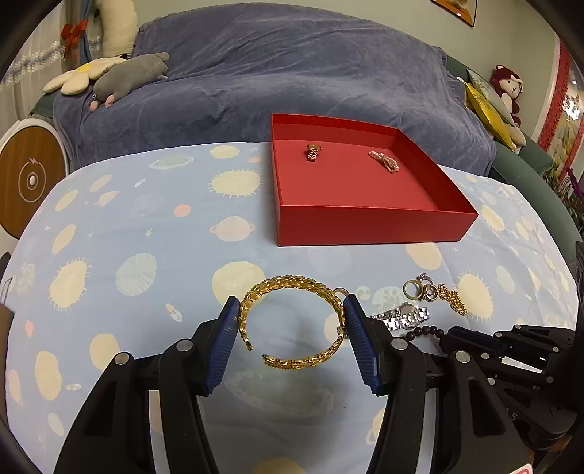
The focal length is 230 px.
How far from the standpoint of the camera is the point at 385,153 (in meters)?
0.374

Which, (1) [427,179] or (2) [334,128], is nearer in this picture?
(1) [427,179]

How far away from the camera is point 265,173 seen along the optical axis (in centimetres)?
28.7

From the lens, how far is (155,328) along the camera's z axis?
5.71 inches

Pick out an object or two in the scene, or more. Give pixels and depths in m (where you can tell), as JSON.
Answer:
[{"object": "red box", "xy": [369, 227], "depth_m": 0.202}, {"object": "gold braided bangle", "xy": [292, 283]}, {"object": "blue-grey throw", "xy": [273, 72], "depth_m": 0.830}]

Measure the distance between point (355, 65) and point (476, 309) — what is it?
1.221 m

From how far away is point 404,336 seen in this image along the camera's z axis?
0.530 ft

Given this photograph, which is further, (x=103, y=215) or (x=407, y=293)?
(x=103, y=215)

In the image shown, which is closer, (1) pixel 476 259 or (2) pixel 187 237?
(2) pixel 187 237

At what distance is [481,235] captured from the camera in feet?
0.856

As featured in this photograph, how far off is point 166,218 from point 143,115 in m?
0.727

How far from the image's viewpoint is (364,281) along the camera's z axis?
0.639ft

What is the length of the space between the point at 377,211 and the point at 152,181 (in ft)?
0.925

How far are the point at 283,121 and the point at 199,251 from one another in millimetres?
259

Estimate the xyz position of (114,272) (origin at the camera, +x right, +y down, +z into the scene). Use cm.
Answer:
(-17.4, 2.7, 16.8)

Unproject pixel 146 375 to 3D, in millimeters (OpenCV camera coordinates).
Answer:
(-54, 48, 60)

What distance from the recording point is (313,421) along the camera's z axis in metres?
0.117

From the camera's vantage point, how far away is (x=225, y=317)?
0.096m
